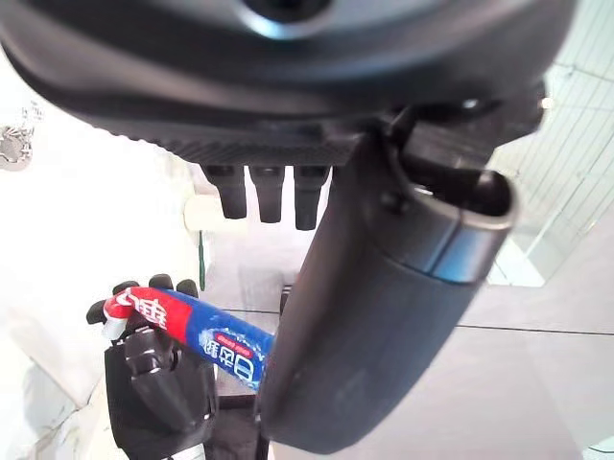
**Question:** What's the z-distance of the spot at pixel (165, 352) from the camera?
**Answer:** 236 mm

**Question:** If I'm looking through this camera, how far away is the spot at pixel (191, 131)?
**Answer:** 60 mm

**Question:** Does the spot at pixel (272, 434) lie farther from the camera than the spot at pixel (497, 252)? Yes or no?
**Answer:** yes

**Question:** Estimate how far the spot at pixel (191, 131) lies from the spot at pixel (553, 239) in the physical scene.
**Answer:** 966 mm

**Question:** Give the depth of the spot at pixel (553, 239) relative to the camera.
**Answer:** 754 mm

